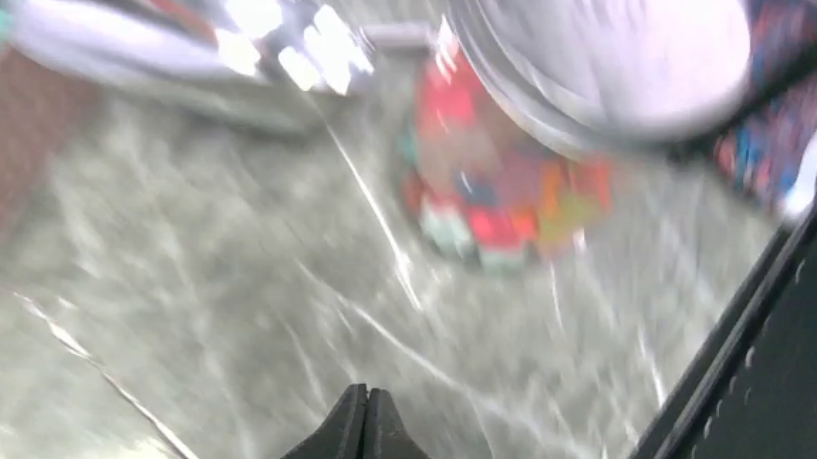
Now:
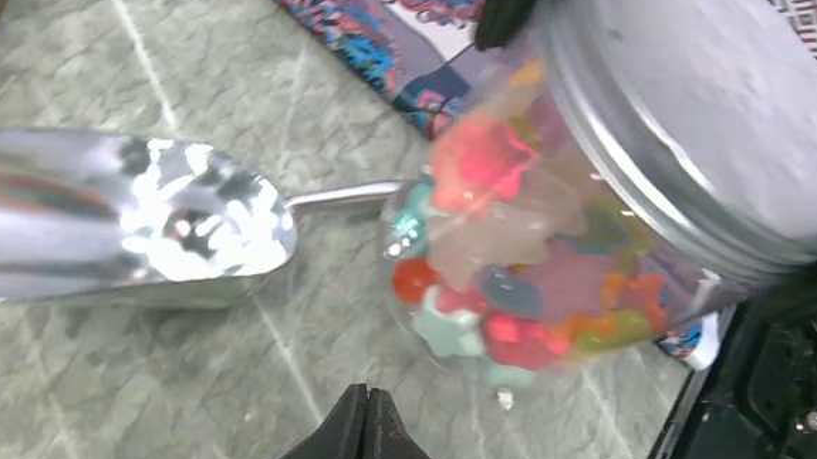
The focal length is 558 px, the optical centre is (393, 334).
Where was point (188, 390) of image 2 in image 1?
[272, 211]
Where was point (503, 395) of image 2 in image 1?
[575, 236]
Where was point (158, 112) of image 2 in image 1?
out of view
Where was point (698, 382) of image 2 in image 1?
[792, 240]
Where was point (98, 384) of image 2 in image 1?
[194, 201]
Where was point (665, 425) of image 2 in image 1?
[752, 278]
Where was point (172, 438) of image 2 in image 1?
[258, 251]
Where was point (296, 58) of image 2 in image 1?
out of view
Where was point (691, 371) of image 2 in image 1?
[784, 228]
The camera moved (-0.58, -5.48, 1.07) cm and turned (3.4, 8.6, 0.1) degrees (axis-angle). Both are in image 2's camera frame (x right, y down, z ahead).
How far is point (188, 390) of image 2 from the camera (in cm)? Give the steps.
Same point in image 1: (272, 211)
Lens distortion: small
With the camera's turn undone = (272, 211) rotated by (-3.4, -8.6, -0.1) degrees = (182, 241)
Disparity in y = 241 - 390 = -149 px
Pixels from centre = 241 - 334 = -93 px
Depth = (focal length × move down - pixels from centre × move ahead) / disparity = (558 × (-5.48) - (-93) × 1.07) / (-149) = (-3057.84 - (-99.51)) / (-149) = -2958.33 / (-149) = 19.9 cm
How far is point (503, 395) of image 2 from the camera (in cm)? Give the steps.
Same point in image 1: (575, 236)
Lens distortion: small
With the camera's turn undone = (575, 236) rotated by (-3.4, -8.6, -0.1) degrees = (485, 273)
Disparity in y = 273 - 395 = -122 px
Pixels from centre = 273 - 334 = -61 px
Depth = (focal length × move down - pixels from centre × move ahead) / disparity = (558 × (-5.48) - (-61) × 1.07) / (-122) = (-3057.84 - (-65.27)) / (-122) = -2992.57 / (-122) = 24.5 cm
